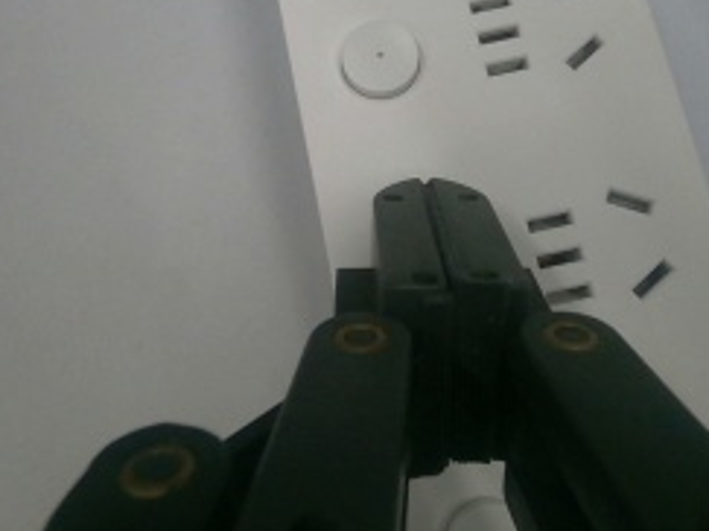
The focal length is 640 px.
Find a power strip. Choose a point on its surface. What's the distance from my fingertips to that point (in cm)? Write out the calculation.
Where the fingertips would meet: at (405, 232), depth ≈ 11.2 cm
Power strip: at (482, 71), depth ≈ 11.4 cm
Ahead = object depth − fingertip depth = 11.4 − 11.2 = 0.2 cm
Right of the fingertips ≈ 1.4 cm
Down from the fingertips ≈ -2.9 cm
Total distance = √(ahead² + right² + down²) = √(0.2² + 1.4² + (-2.9)²) = 3.2 cm
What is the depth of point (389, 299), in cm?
7.1
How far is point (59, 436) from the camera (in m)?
0.136
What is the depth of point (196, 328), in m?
0.139
